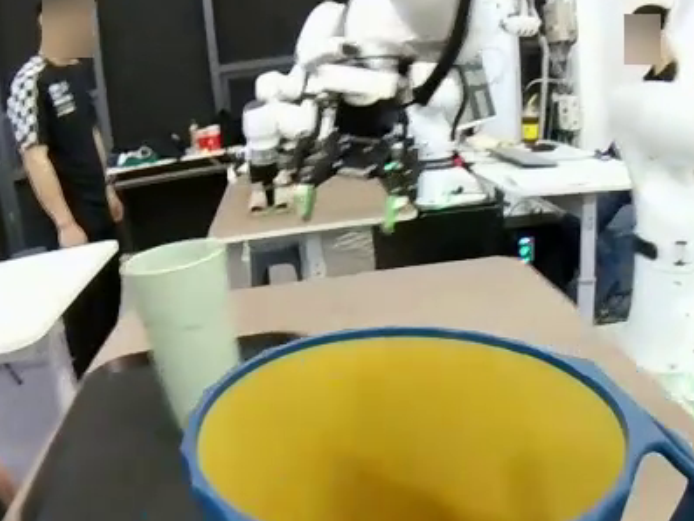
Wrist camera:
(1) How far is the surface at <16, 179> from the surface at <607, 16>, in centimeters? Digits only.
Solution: 445.5
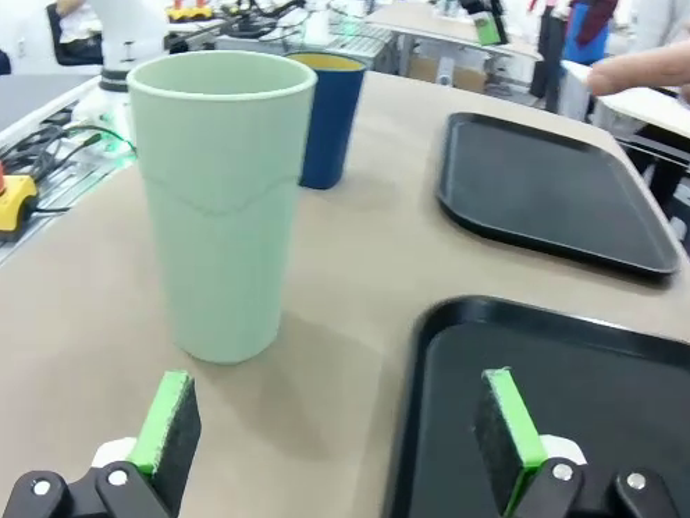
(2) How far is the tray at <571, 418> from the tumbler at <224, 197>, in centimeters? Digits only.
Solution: 23.2
